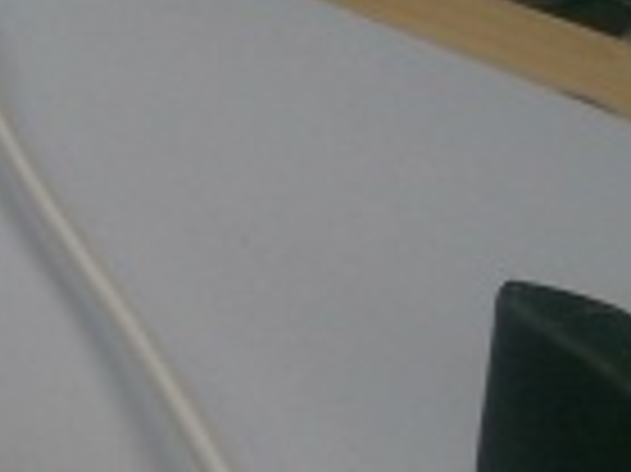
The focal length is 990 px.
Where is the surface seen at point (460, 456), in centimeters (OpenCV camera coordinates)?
(3.9, 6.2, 29.0)

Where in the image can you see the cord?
(38, 201)

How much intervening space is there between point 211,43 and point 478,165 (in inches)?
4.85

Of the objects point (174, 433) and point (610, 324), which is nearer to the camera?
point (610, 324)

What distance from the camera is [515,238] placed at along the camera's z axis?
1.190 ft

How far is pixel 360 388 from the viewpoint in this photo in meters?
0.301

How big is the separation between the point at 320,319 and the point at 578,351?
0.228 metres

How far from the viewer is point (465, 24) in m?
0.481

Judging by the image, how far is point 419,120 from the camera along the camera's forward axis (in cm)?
40.7

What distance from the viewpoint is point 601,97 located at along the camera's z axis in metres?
0.449

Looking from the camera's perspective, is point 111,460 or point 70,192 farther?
point 70,192

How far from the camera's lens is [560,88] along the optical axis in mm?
449

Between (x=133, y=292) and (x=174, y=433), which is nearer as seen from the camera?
(x=174, y=433)

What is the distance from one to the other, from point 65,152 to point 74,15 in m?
0.097

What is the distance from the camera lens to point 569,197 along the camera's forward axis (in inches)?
15.09

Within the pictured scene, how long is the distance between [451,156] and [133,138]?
0.390 feet

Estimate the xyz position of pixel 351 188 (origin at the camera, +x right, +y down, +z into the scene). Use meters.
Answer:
(0.011, -0.017, 0.369)

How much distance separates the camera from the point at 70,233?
1.007 feet
